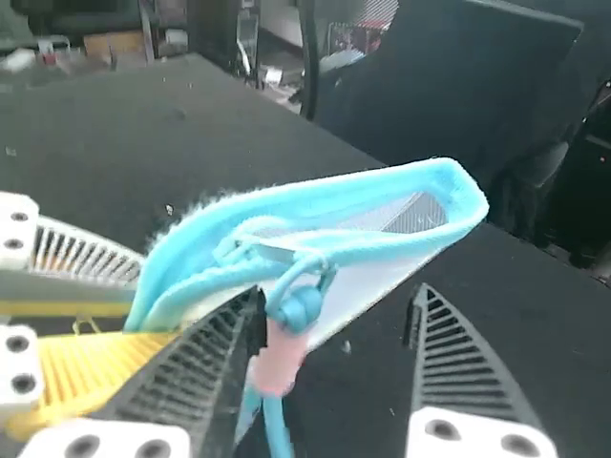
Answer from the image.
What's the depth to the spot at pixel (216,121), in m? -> 0.538 meters.
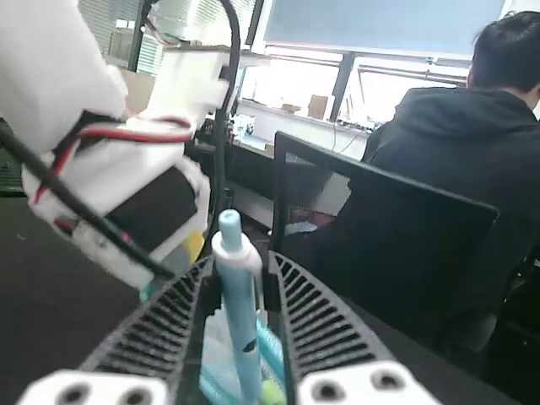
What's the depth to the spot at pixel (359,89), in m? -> 2.476 meters.
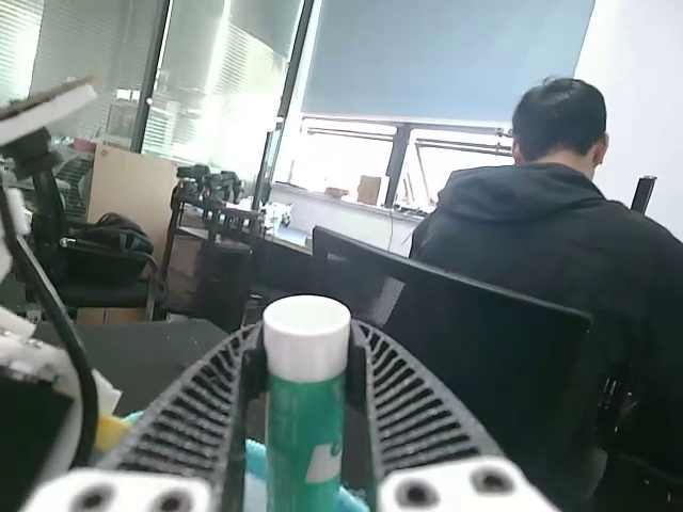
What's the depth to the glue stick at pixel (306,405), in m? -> 0.122 meters.
